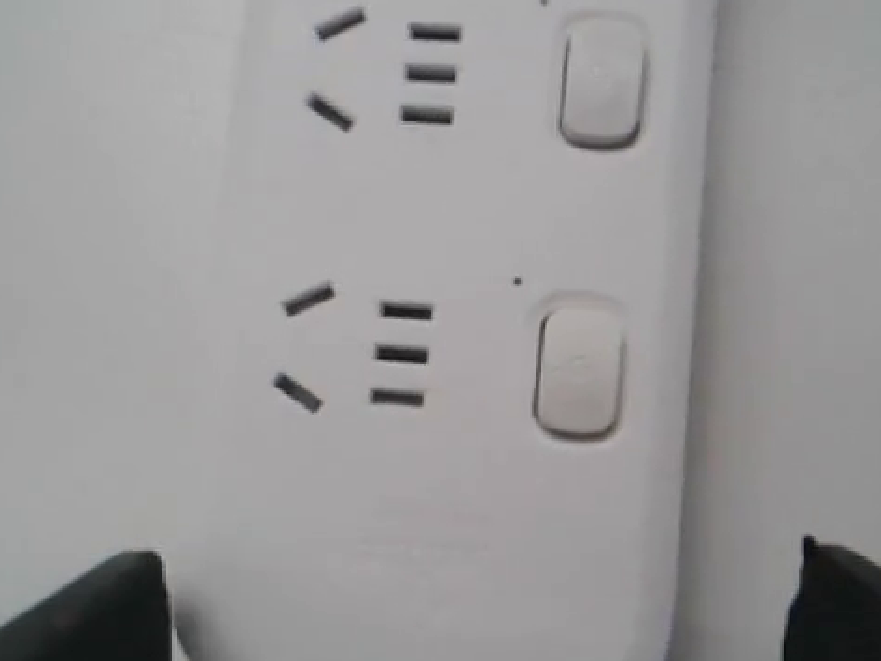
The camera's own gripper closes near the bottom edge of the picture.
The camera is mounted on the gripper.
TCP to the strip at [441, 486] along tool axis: 1.3 centimeters
